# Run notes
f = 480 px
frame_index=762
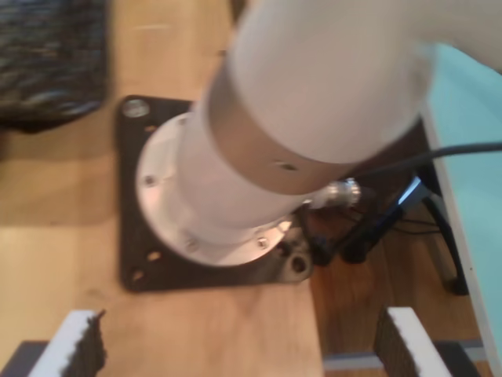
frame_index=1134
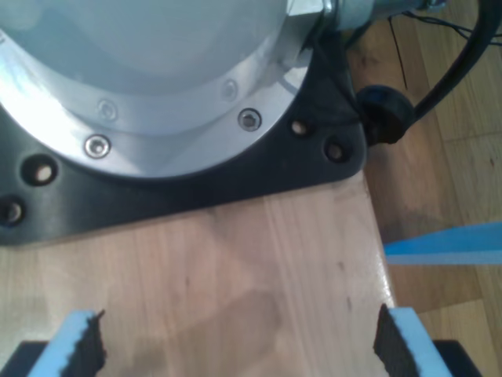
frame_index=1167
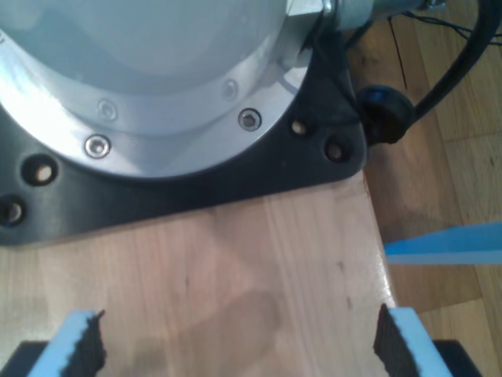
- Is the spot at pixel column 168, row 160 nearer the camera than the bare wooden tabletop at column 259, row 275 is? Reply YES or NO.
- YES
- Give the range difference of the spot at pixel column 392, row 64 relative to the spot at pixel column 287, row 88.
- Relative to the spot at pixel column 287, row 88, the spot at pixel column 392, row 64 is further back by 87.0 centimetres.
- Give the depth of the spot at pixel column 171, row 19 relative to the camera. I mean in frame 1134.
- The camera's distance to the spot at pixel column 171, row 19 comes out to 7.5 centimetres.
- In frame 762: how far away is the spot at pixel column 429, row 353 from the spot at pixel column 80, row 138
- The straight-line distance between the spot at pixel column 80, row 138 and the spot at pixel column 429, row 353 is 29.6 centimetres.
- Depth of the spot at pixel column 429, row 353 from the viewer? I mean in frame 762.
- Relative to the camera, the spot at pixel column 429, row 353 sits at a depth of 10.3 centimetres.
